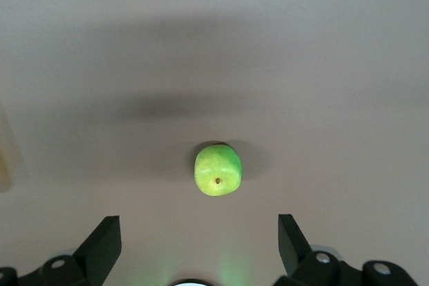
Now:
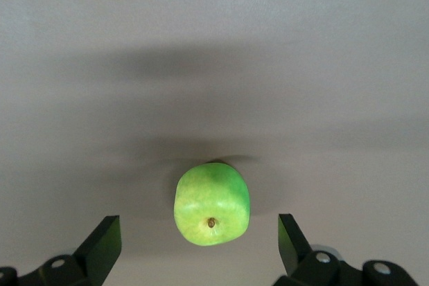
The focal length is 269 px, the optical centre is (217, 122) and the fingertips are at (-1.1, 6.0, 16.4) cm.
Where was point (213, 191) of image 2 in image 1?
[219, 161]
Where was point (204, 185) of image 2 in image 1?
[214, 158]
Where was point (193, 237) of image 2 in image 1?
[206, 190]
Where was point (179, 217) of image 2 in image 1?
[198, 177]
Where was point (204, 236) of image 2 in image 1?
[213, 189]
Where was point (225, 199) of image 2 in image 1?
[227, 166]
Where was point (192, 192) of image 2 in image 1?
[206, 162]
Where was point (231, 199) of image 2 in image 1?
[230, 167]
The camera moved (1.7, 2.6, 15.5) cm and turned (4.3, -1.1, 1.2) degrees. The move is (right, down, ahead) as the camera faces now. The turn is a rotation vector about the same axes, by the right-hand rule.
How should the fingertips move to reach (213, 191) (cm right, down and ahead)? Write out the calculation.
In image 1: (219, 161)
Lens distortion: small, but the shift is too small to rely on once the turn is undone
Depth by eye: about 24.8 cm
Right of the camera = (x - centre x) * depth / focal length = (213 - 217) * 24.8 / 269 = -0.4 cm
Down from the camera = (y - centre y) * depth / focal length = (191 - 122) * 24.8 / 269 = 6.4 cm
From the fingertips = (right, down, depth) - fingertips = (-0.4, 6.4, 24.8) - (-1.1, 6.0, 16.4) = (0.7, 0.4, 8.4) cm
Between the fingers? no
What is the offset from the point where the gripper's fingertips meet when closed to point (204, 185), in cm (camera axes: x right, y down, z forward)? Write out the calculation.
In image 1: (214, 158)
Lens distortion: small
Without the rotation = (214, 158) rotated by (-4.3, 1.1, -1.2) degrees = (220, 179)
Parallax in x = 220 - 204 = 16 px
Pixels from centre = 220 - 217 = 3 px
Depth = (focal length * move right - pixels from centre * move ahead) / parallax = (269 * 1.7 - 3 * 15.5) / 16 = (457.3 - 46.5) / 16 = 410.8 / 16 = 25.7 cm
Right of the camera = (x - centre x) * depth / focal length = (204 - 217) * 25.7 / 269 = -1.2 cm
Down from the camera = (y - centre y) * depth / focal length = (185 - 122) * 25.7 / 269 = 6.0 cm
From the fingertips = (right, down, depth) - fingertips = (-1.2, 6.0, 25.7) - (-1.1, 6.0, 16.4) = (-0.1, 0.0, 9.3) cm
Between the fingers? no
